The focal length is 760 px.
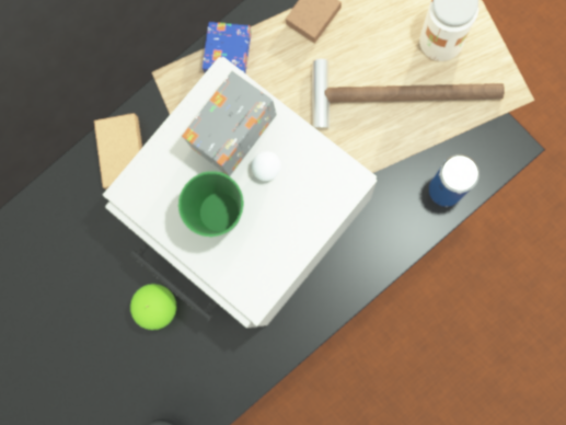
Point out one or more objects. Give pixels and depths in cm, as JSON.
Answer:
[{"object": "jar", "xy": [449, 21], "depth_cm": 106.7}, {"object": "box", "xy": [116, 145], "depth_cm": 120.3}, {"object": "hammer", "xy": [388, 93], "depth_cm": 118.6}]

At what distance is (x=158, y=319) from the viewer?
44.41 inches

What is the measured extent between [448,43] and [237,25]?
33.4 centimetres

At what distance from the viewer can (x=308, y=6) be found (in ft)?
3.983

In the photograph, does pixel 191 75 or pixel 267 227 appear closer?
pixel 267 227

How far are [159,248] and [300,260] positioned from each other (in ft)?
0.652

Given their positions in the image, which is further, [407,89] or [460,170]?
[407,89]

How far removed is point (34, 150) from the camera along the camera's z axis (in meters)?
1.810

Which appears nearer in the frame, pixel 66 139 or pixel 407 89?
pixel 407 89

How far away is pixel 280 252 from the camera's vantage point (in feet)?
3.383

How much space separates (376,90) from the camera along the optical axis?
1.188 meters

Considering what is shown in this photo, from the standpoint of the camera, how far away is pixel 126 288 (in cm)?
119.5

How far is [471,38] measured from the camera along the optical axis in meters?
1.216

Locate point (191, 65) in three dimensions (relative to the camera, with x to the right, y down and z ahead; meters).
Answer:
(-0.151, -0.242, 1.241)

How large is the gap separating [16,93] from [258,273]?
0.805m

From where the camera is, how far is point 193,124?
987mm

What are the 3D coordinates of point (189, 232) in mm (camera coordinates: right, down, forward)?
(-129, 28, 1043)

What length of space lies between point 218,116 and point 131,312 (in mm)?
349
